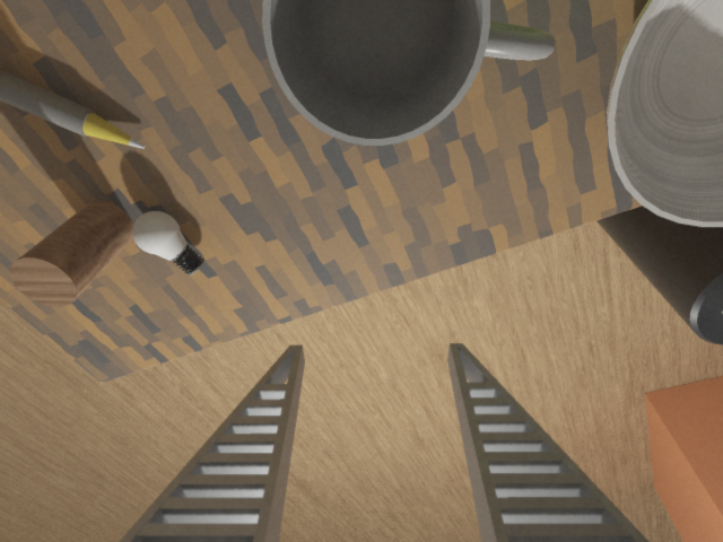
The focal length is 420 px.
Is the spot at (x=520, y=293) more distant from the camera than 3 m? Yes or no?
no
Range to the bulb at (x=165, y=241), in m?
Maybe 0.277 m.
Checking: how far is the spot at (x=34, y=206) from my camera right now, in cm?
It's roughly 29.4 cm from the lens.
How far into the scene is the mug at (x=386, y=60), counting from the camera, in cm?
About 22.8 cm.
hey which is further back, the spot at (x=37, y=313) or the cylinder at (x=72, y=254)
My answer is the spot at (x=37, y=313).
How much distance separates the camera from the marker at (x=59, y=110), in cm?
About 23.9 cm.
